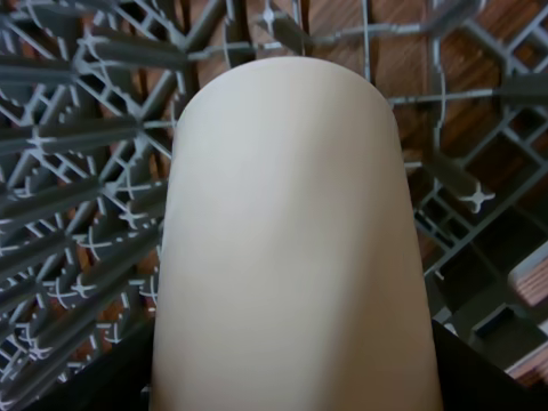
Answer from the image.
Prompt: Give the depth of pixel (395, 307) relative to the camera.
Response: 0.073 metres

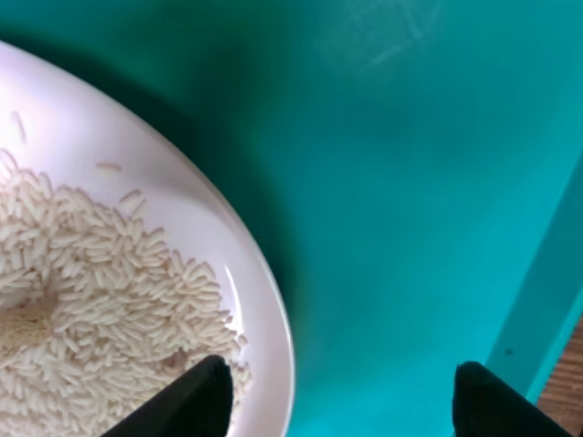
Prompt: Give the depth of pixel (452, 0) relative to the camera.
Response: 0.114 metres

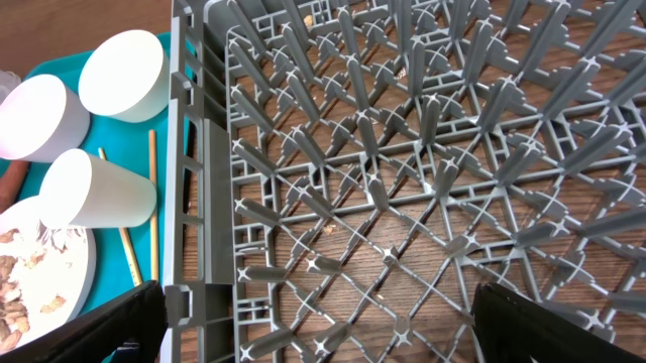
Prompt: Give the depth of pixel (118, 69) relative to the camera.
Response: 0.397 metres

